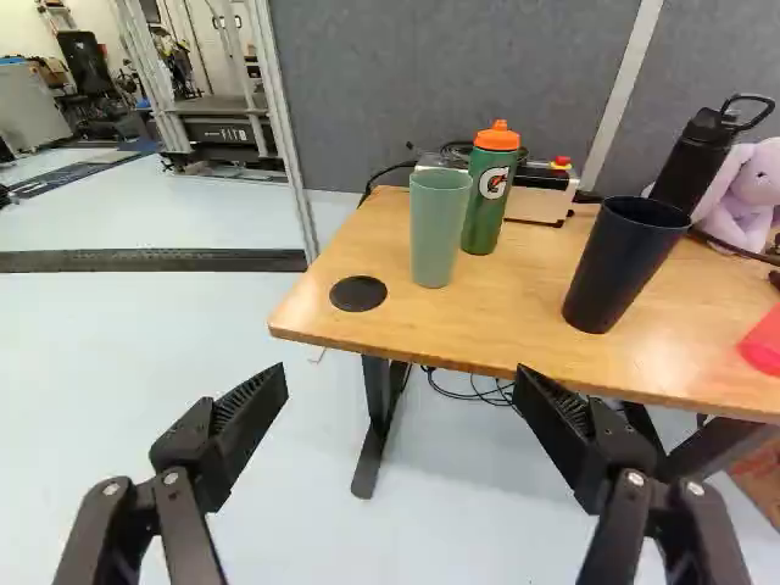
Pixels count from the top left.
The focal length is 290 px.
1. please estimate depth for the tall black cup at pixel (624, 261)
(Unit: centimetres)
32.5 centimetres
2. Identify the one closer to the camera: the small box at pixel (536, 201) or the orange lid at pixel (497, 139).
The orange lid
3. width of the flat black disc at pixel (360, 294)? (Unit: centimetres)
9.3 centimetres
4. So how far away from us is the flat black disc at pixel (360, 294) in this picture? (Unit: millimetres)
469 millimetres
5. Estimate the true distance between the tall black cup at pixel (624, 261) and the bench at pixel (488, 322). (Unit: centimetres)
17.6 centimetres
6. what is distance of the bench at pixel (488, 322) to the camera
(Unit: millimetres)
422 millimetres
